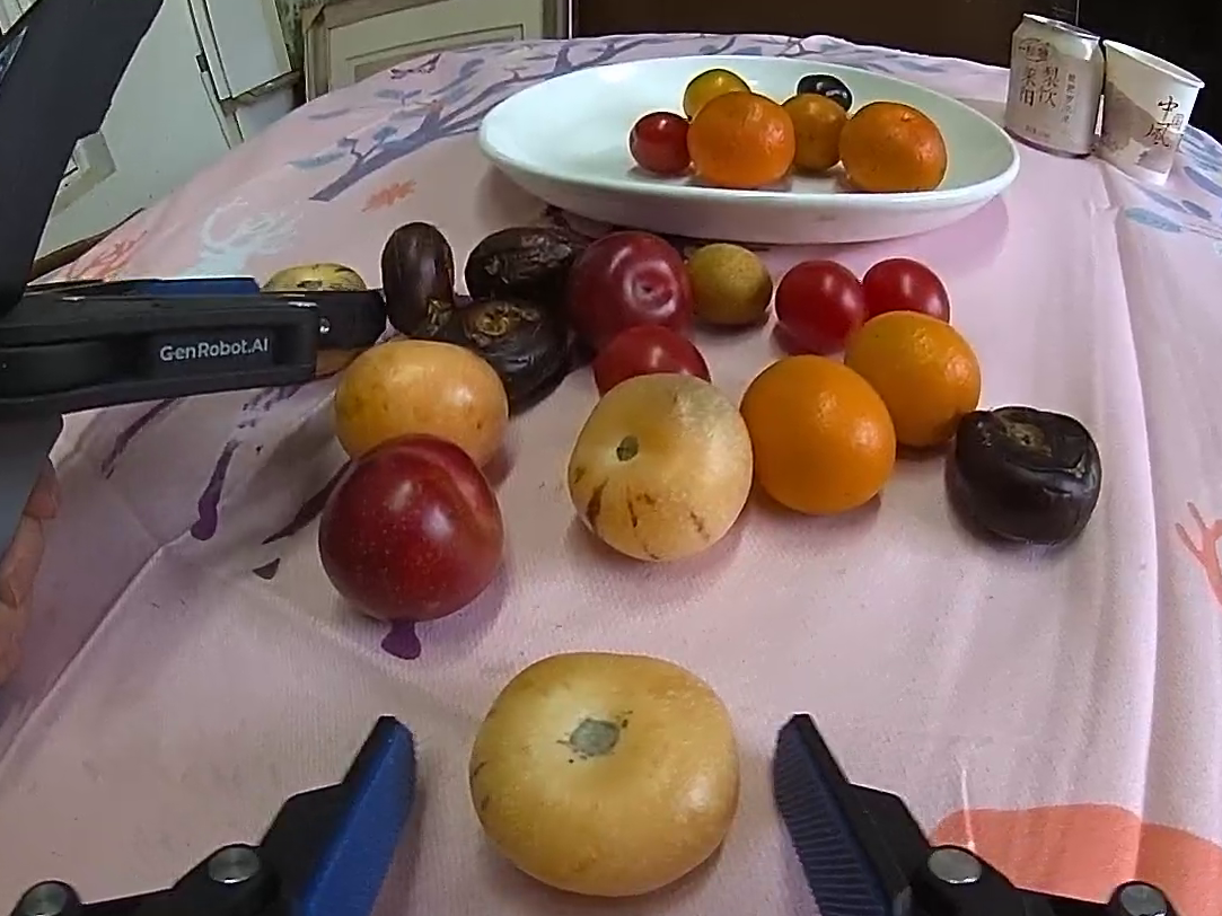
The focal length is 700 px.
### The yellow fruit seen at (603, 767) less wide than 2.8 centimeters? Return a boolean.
False

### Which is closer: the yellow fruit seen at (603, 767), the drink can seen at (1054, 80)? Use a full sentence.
Between the yellow fruit seen at (603, 767) and the drink can seen at (1054, 80), the one more in the foreground is the yellow fruit.

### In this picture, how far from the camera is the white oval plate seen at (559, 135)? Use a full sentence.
The camera sees the white oval plate seen at (559, 135) at a depth of 32.4 centimeters.

